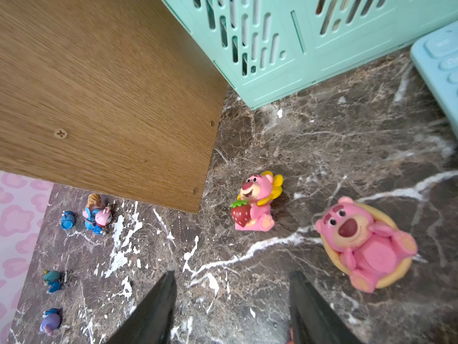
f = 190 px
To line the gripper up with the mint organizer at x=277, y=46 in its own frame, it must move 0.107 meters up.
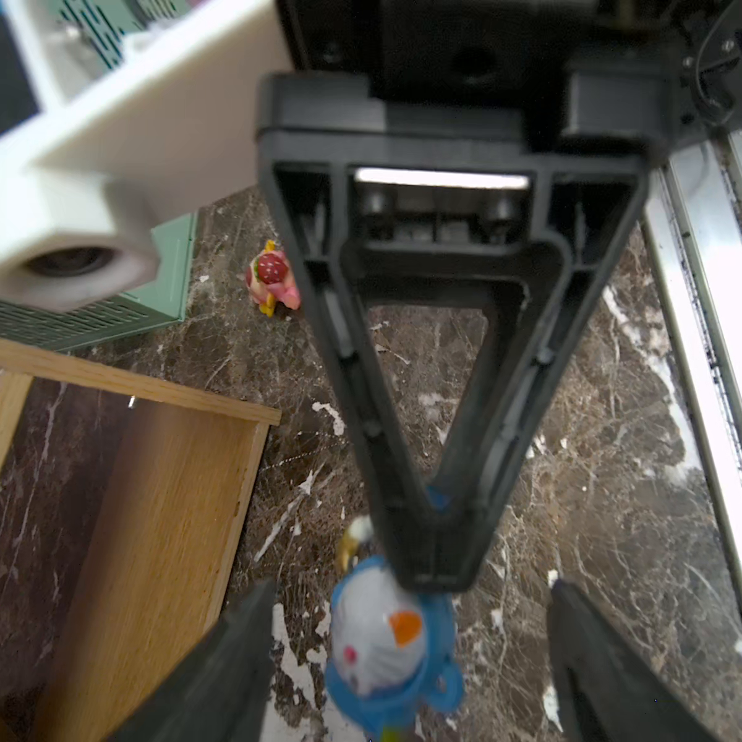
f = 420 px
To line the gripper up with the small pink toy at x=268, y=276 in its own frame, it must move 0.007 meters up.
